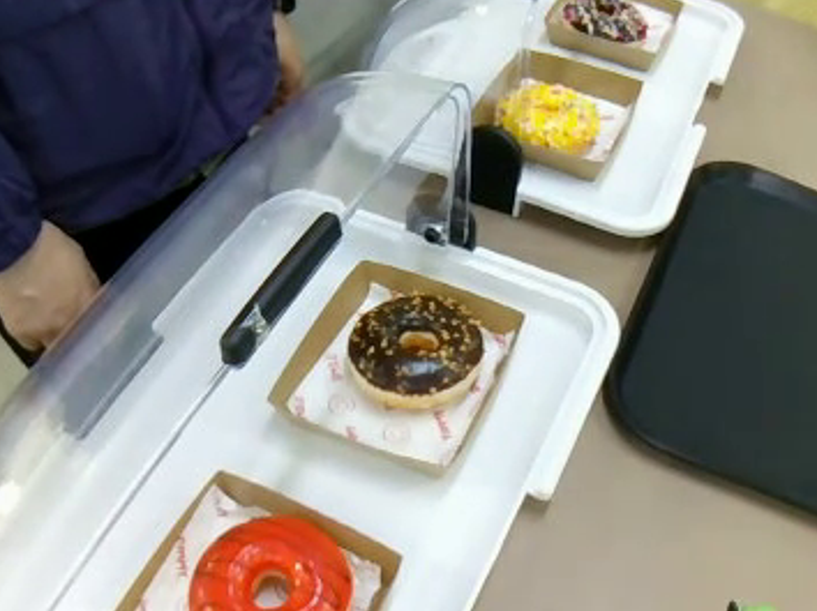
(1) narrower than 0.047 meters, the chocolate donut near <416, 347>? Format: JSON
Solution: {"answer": false}
